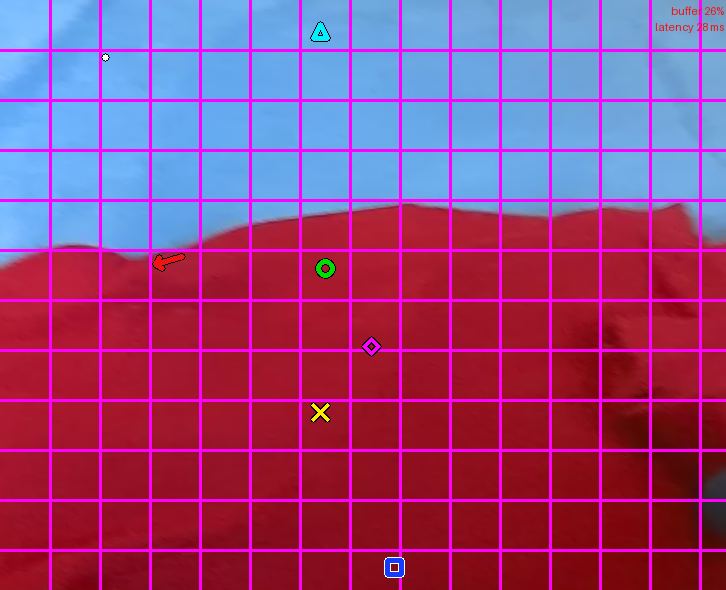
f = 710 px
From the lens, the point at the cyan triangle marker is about 39.4 cm away.
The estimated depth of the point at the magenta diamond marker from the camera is 21.1 cm.
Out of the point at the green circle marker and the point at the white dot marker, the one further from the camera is the point at the white dot marker.
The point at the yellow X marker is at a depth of 19.0 cm.
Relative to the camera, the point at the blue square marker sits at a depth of 16.0 cm.
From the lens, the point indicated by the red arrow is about 22.9 cm away.
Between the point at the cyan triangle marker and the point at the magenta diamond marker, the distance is 25.2 cm.
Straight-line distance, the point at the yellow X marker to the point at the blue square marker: 4.9 cm.
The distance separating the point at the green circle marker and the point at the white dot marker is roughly 20.6 cm.
